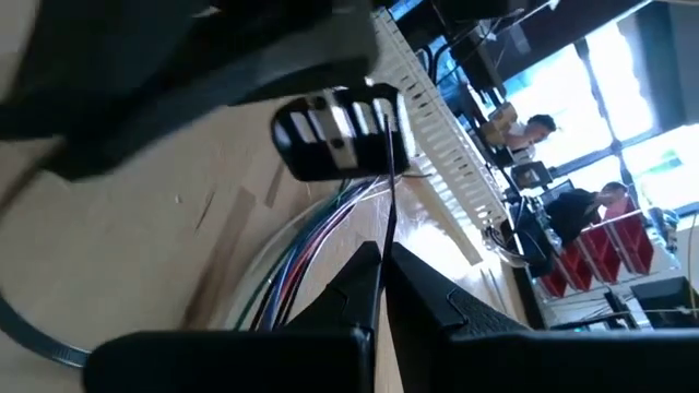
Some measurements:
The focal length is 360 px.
Tell me by how much pixel (x=635, y=32) is farther from the camera than pixel (x=292, y=231). Use inches. Answer: 108.2 inches
Who's closer to the camera, pixel (x=625, y=39) or pixel (x=57, y=282)? Answer: pixel (x=57, y=282)
How far away does pixel (x=559, y=80) sit from the point where this was shot? Use inches. Answer: 128.3 inches
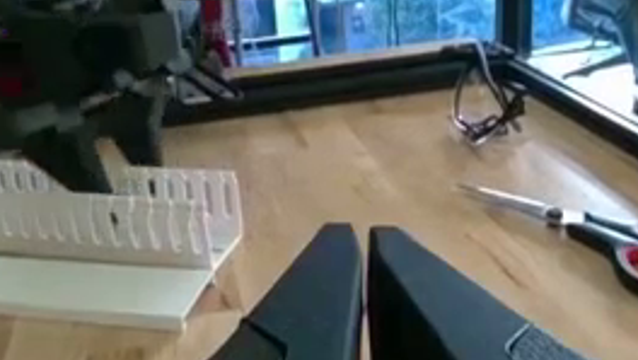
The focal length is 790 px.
Tell me by how much pixel (x=414, y=22) is farther from the camera than pixel (x=131, y=351). Use inches. Answer: 120.2 inches
Who's closer to the camera, pixel (x=564, y=100) or pixel (x=578, y=259)? Answer: pixel (x=578, y=259)
How far away does pixel (x=153, y=247) sit from the point where this was shot? Use inches. Answer: 19.6 inches
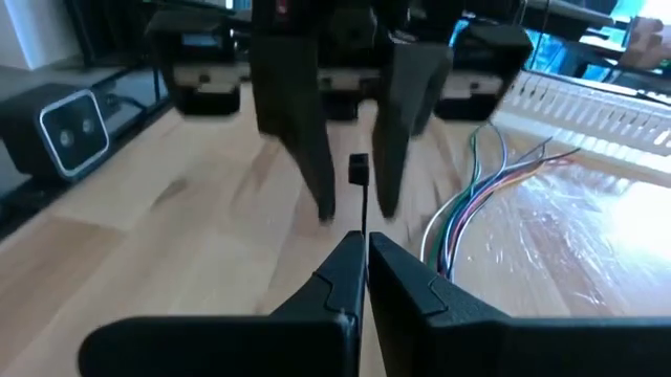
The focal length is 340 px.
Who's closer to the camera, pixel (x=585, y=195) or pixel (x=299, y=109)? Answer: pixel (x=299, y=109)
How far away does pixel (x=18, y=200) sit from the point where this was shot? Use inches. Answer: 7.7 inches
